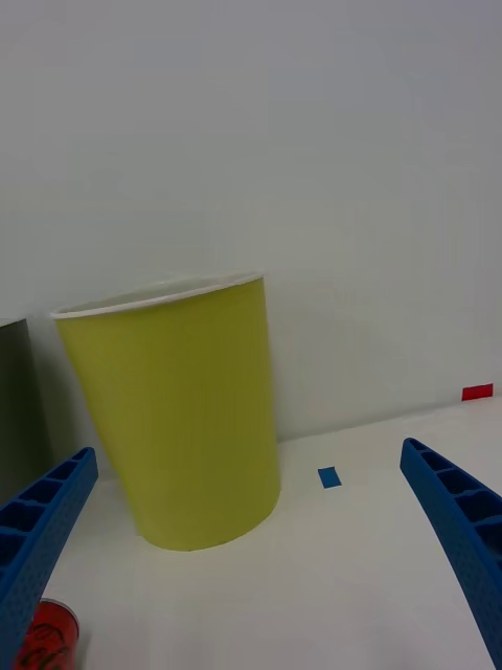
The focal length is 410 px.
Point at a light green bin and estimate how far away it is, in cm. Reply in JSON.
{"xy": [178, 418], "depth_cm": 33.8}
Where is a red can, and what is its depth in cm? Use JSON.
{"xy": [47, 635], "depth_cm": 25.2}
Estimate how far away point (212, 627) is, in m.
0.29
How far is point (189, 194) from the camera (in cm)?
45.9
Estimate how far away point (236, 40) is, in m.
0.43
